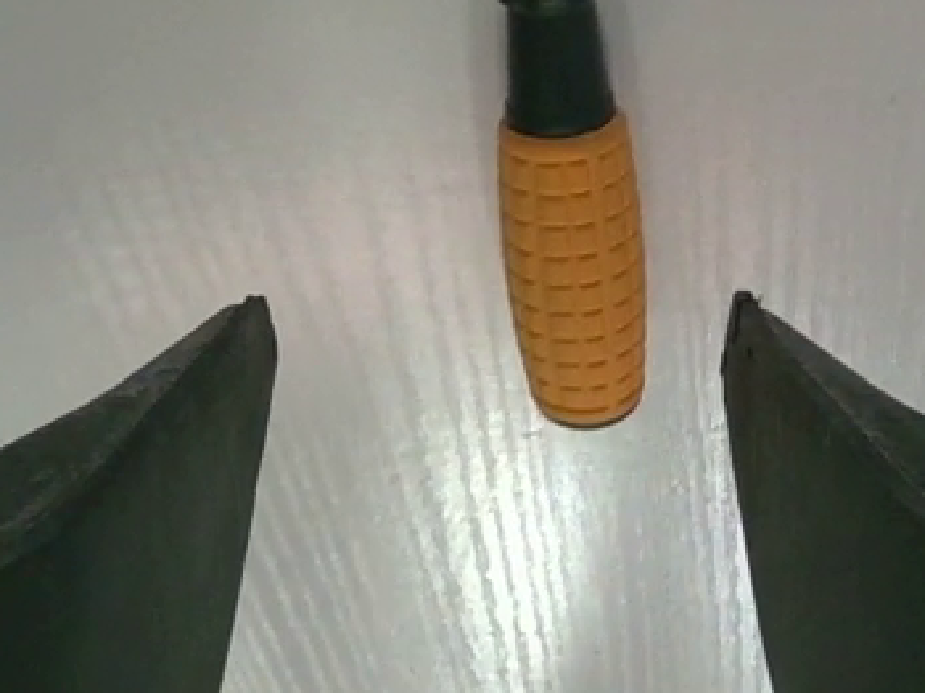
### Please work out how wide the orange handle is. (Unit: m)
0.021 metres

